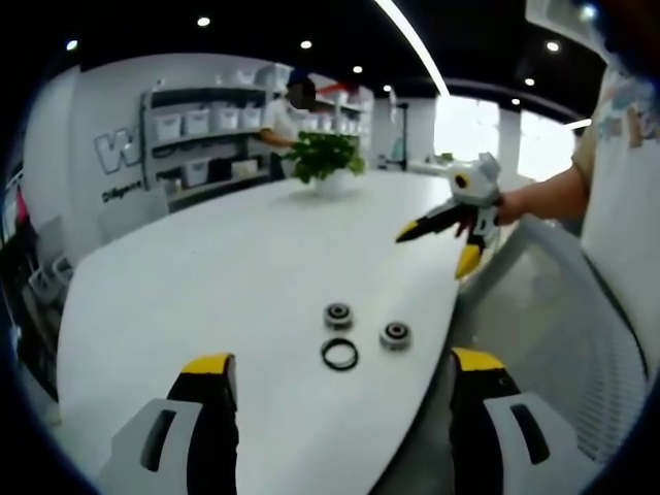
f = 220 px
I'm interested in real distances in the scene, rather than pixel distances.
**Give me the direct distance from the spot at x=452, y=166 to the spot at x=329, y=413. Roughly is fine.**
~0.36 metres

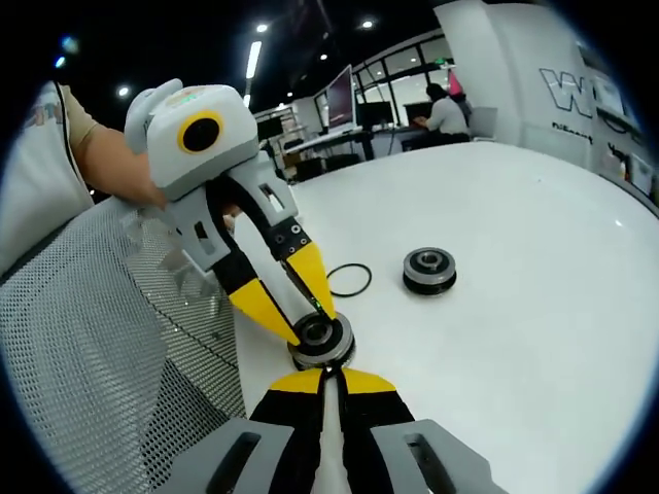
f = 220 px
**Give me the direct distance from the spot at x=314, y=338 to the spot at x=463, y=193. Roughly is fine.**
~0.31 metres

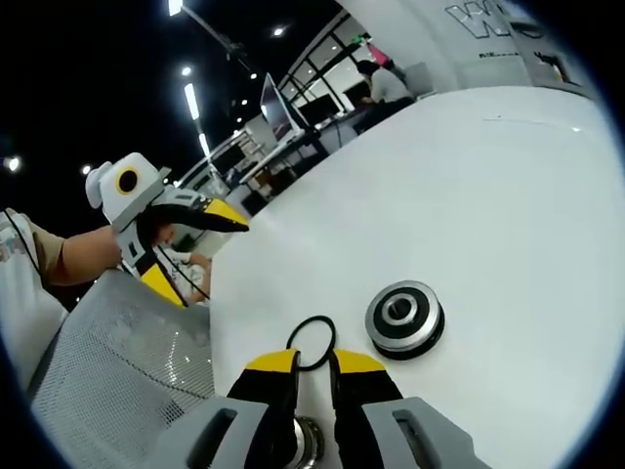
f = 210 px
**Give me the direct distance from the spot at x=435, y=219 to the spot at x=448, y=260. Roughly is fine.**
~0.05 metres

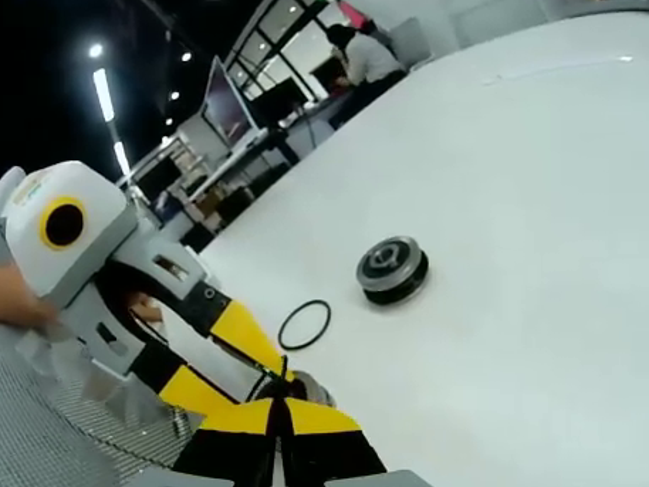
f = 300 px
**Give me the direct distance from the spot at x=452, y=409 to the spot at x=290, y=91. Roughly is fine.**
~2.69 metres

